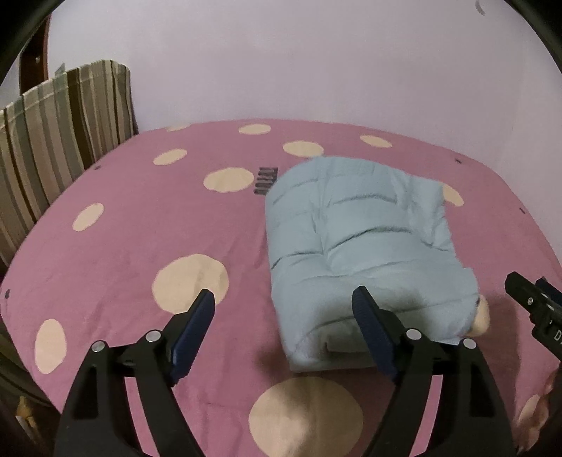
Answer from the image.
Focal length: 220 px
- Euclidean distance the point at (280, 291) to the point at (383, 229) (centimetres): 12.3
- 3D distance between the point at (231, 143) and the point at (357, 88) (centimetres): 51.2
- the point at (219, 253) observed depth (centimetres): 29.6
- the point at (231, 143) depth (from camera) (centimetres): 58.3
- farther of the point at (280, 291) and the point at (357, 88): point at (357, 88)
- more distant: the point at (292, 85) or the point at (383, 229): point at (292, 85)
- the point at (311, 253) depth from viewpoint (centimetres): 22.0
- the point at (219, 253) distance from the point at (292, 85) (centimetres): 70.5
